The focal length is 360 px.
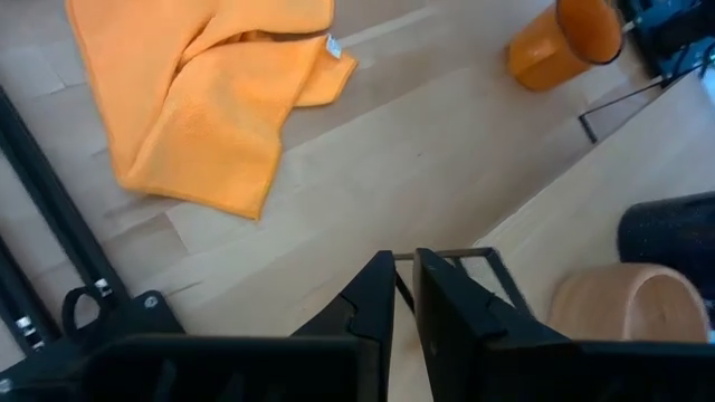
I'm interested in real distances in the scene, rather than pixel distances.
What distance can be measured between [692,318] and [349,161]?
0.329 m

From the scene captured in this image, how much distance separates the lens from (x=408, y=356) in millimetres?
402

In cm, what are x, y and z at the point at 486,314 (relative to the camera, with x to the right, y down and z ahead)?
(2.3, 2.0, 6.6)

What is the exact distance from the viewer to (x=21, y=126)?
0.310 metres

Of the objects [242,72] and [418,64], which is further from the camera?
[418,64]

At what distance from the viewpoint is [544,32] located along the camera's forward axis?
455 millimetres

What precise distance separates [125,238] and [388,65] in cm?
35.0

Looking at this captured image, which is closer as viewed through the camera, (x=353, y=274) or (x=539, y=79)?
(x=353, y=274)

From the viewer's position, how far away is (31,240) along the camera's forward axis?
301mm

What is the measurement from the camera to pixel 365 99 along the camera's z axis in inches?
17.27

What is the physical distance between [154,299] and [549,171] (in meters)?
0.515

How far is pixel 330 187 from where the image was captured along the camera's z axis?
0.406 m

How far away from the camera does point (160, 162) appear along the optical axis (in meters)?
0.319

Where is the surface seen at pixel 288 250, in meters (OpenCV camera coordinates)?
(-0.075, 0.049, 0.379)

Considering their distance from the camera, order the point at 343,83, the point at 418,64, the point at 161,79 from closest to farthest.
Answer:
the point at 161,79 < the point at 343,83 < the point at 418,64

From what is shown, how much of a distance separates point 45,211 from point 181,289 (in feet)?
0.421

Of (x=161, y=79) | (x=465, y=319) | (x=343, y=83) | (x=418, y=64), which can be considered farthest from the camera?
(x=418, y=64)

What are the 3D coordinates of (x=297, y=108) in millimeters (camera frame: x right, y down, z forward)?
(-71, -107, 406)

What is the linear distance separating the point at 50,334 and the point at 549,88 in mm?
644

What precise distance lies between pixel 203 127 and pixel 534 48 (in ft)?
1.392

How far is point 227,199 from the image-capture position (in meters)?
0.356

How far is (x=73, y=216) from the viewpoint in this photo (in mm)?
307

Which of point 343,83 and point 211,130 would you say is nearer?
point 211,130
